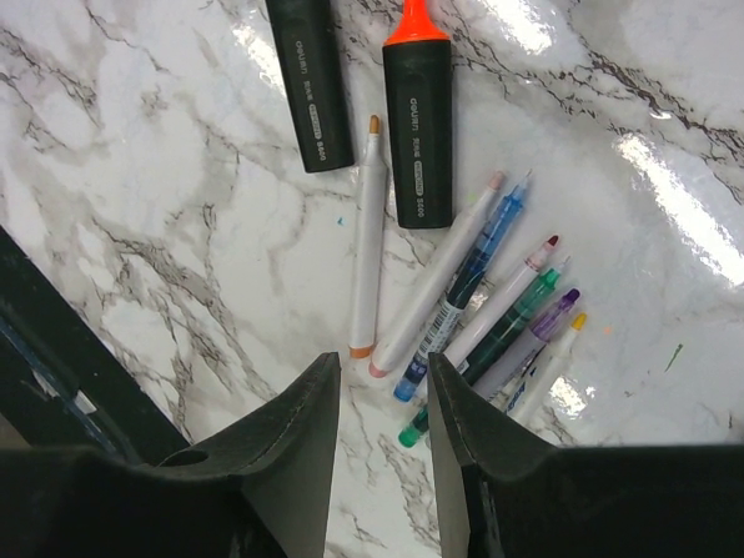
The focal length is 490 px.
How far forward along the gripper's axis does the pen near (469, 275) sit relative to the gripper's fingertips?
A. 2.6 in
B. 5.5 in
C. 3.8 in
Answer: A. 2.6 in
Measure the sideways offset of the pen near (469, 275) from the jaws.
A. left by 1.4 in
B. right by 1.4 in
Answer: B. right by 1.4 in
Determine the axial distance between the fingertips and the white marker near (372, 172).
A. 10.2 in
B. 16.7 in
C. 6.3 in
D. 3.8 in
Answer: D. 3.8 in
